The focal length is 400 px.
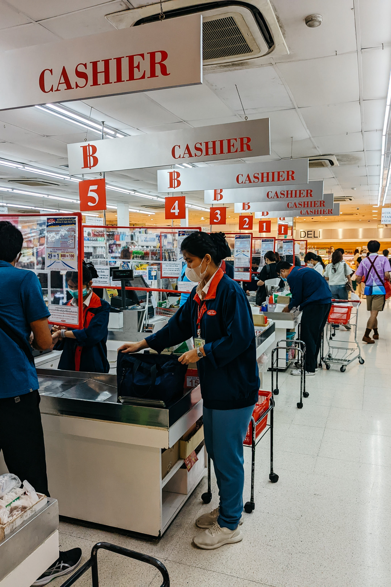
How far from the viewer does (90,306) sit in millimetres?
3102

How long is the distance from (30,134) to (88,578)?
24.3ft

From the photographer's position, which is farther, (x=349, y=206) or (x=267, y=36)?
(x=349, y=206)

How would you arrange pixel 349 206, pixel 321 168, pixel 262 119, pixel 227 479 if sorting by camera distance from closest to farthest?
pixel 227 479
pixel 262 119
pixel 321 168
pixel 349 206

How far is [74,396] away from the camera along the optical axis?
8.80ft

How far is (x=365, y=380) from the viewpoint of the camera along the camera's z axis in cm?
589

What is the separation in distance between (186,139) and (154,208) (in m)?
14.5

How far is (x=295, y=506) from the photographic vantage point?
291 centimetres

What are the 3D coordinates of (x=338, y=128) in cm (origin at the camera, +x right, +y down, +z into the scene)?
(248, -286, 703)

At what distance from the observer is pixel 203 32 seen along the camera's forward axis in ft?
12.2

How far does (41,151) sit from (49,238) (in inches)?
268

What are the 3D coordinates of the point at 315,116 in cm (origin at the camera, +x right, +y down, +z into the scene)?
(189, -280, 638)

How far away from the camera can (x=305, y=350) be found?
4883mm

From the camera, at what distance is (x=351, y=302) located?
686 cm

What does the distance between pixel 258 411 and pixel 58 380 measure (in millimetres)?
1502

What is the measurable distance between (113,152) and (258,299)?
446 cm

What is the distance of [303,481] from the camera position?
3.23m

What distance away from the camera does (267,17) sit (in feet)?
11.0

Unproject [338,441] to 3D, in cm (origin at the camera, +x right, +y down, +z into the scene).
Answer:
(138, 143, 392)

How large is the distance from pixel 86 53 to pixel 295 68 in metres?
3.16

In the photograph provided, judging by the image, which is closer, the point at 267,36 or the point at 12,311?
the point at 12,311

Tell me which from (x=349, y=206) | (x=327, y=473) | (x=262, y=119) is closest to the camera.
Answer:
(x=327, y=473)

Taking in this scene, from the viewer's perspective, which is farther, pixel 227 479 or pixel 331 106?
pixel 331 106
